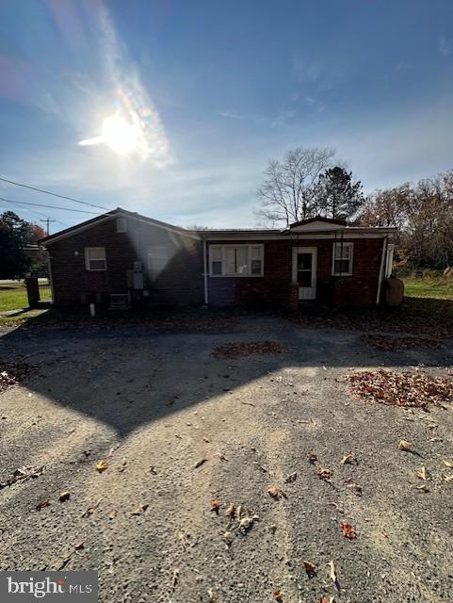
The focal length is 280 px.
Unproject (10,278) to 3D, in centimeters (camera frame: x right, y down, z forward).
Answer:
(-2388, -256, 3122)

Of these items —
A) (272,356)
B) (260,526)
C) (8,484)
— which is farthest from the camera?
(272,356)

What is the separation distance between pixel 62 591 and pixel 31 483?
3.72 feet

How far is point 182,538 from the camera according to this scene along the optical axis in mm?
2064

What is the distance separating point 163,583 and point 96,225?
1277 cm

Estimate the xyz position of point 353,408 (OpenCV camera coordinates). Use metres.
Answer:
(1.76, 1.48, 3.90)

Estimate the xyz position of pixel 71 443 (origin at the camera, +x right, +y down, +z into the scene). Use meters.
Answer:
(-1.78, 1.62, 3.23)

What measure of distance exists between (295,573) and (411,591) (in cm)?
69

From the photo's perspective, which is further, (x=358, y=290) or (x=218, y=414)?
(x=358, y=290)

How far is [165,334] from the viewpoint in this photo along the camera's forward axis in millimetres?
8203

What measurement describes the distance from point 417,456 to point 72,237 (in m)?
13.5

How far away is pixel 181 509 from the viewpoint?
2.32 metres

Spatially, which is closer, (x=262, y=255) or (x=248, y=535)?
(x=248, y=535)

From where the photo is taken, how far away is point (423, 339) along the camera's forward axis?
284 inches

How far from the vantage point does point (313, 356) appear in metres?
6.07

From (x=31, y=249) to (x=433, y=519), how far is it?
134 ft

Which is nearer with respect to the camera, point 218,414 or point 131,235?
point 218,414

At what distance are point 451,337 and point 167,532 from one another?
824 centimetres

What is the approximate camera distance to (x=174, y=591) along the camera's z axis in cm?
174

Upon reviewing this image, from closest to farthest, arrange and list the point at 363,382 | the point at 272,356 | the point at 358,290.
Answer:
the point at 363,382 → the point at 272,356 → the point at 358,290

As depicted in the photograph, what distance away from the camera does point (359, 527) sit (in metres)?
2.14

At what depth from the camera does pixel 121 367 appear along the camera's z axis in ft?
18.3

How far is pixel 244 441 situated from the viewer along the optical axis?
3207 mm
